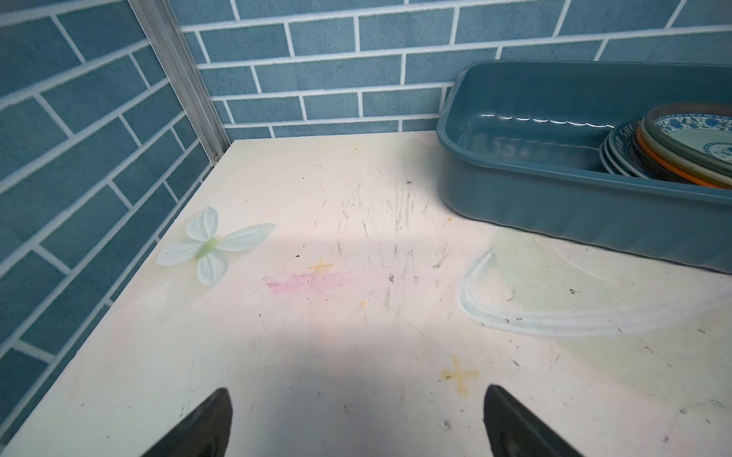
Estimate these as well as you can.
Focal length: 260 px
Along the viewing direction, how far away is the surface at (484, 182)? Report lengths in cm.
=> roughly 21.1 centimetres
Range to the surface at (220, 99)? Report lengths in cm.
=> roughly 36.3 centimetres
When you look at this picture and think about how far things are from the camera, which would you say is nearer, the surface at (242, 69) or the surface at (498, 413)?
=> the surface at (498, 413)
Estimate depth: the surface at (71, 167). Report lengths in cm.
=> roughly 25.6 centimetres
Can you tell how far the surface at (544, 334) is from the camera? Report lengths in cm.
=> roughly 17.8 centimetres
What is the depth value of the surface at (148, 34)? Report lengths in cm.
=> roughly 30.7 centimetres
